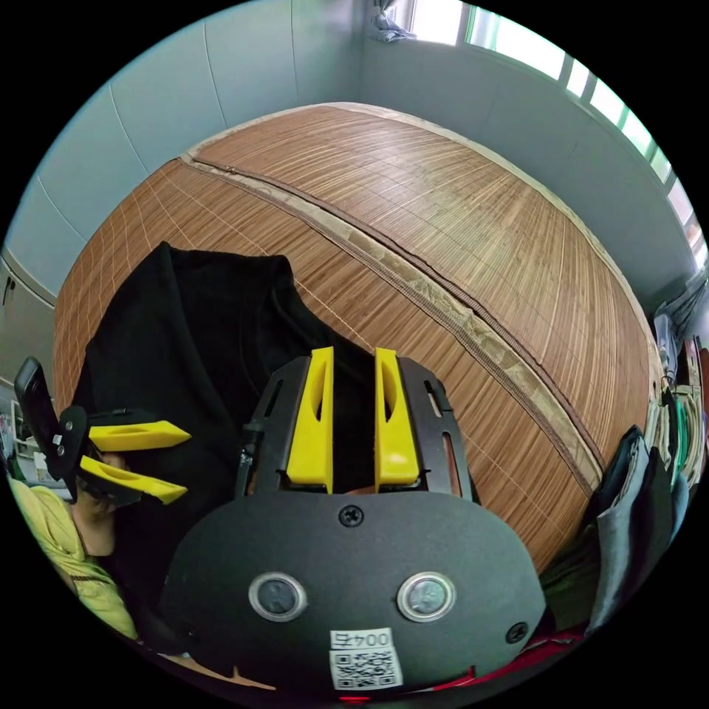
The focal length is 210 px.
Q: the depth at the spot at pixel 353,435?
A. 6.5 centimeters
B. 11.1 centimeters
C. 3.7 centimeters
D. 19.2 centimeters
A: D. 19.2 centimeters
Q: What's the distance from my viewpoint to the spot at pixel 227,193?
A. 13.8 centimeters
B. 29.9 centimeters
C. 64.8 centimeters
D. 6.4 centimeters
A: B. 29.9 centimeters
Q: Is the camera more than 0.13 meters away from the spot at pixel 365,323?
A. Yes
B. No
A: A. Yes
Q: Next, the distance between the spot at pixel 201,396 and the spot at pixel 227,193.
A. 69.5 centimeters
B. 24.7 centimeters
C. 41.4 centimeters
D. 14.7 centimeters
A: C. 41.4 centimeters
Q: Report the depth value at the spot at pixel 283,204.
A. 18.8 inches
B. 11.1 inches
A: B. 11.1 inches
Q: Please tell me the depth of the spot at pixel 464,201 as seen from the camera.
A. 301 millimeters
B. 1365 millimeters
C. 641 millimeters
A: A. 301 millimeters
